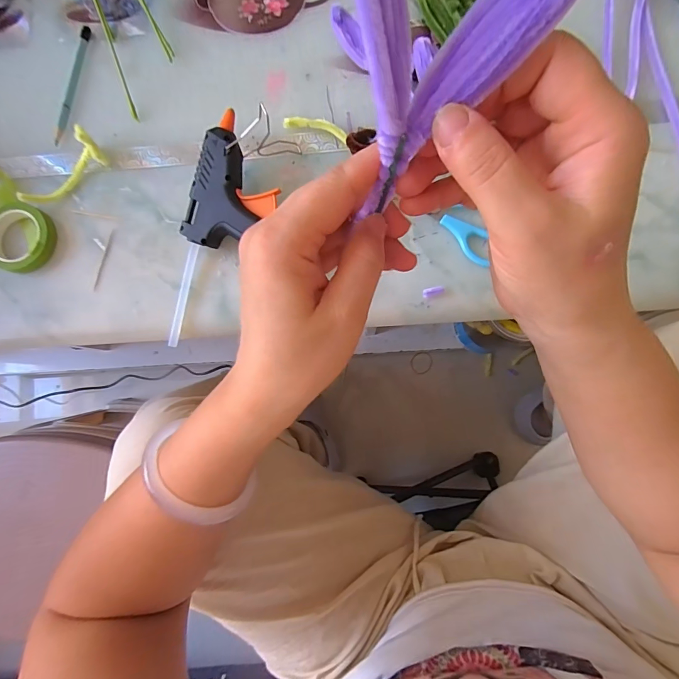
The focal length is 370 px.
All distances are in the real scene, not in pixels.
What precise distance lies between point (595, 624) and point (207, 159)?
1.784 feet

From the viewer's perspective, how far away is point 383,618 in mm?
374

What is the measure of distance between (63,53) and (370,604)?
632 mm

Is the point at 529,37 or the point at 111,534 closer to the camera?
the point at 529,37

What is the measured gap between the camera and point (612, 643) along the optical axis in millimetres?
332

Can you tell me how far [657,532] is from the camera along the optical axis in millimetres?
233

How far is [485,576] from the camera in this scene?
15.24 inches

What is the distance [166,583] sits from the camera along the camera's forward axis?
0.752ft

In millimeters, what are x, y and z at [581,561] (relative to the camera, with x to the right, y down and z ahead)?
(249, 227, 381)

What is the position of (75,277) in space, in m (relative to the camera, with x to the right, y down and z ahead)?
(-0.244, -0.057, 0.342)

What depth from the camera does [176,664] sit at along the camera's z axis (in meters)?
0.221

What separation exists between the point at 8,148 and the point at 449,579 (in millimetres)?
613

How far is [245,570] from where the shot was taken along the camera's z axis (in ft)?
1.024

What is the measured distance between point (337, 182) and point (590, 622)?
44.7cm

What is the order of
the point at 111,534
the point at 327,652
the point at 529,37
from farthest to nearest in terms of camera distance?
1. the point at 327,652
2. the point at 111,534
3. the point at 529,37

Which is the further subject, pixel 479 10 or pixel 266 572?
pixel 266 572

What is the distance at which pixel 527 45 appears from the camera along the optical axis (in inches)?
4.97

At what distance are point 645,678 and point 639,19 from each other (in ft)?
1.878

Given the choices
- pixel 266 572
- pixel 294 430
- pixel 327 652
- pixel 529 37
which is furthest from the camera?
pixel 294 430

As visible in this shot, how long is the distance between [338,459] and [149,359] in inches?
15.80

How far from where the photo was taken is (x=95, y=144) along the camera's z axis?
34.5 cm

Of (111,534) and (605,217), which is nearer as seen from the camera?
(605,217)

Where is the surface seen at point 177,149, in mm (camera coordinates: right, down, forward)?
(-155, -181, 355)
